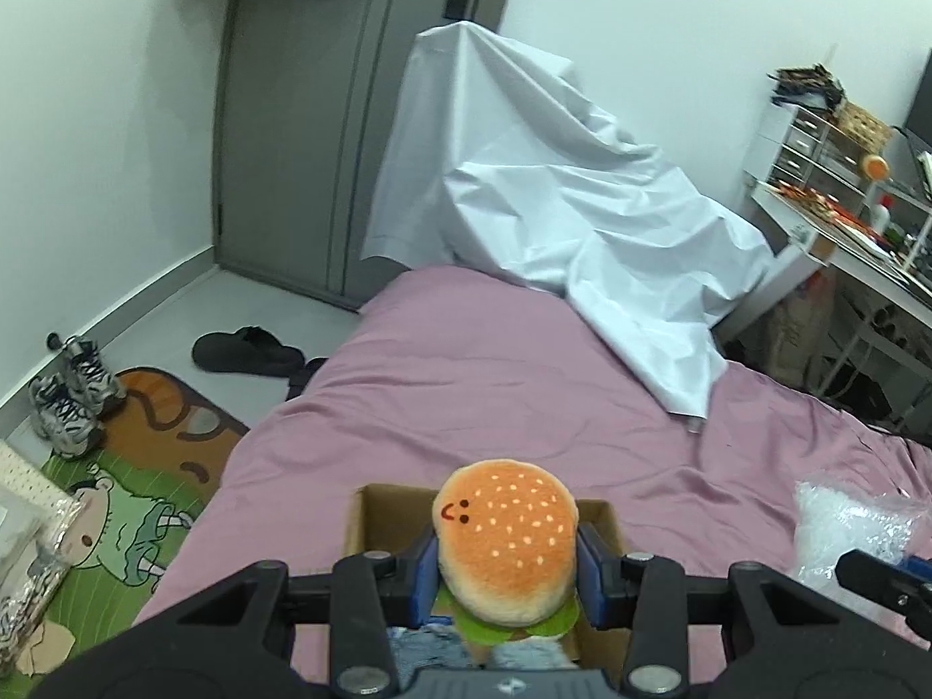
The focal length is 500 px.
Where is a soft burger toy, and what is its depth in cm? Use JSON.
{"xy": [506, 519], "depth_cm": 13.3}
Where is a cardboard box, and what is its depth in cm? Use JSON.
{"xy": [387, 516], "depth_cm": 29.0}
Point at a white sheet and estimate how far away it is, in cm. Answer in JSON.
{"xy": [506, 176], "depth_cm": 66.8}
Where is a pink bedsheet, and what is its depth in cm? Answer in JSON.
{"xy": [461, 365], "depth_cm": 51.8}
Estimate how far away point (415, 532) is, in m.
0.302
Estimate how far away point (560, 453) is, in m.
0.460
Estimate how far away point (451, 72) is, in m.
0.587
